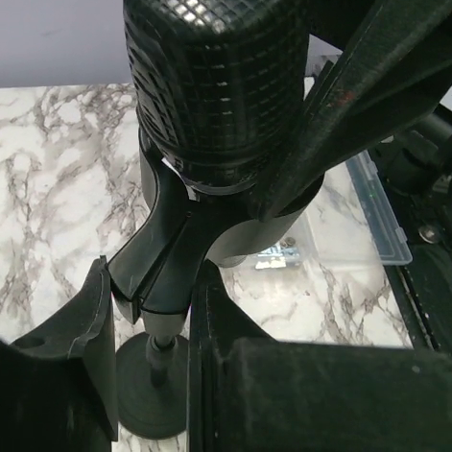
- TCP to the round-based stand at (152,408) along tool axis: 20mm
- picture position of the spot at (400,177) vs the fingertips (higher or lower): higher
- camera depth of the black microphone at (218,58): 73mm
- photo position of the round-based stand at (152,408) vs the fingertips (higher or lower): lower
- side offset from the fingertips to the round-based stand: 21mm left
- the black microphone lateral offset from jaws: 14mm right
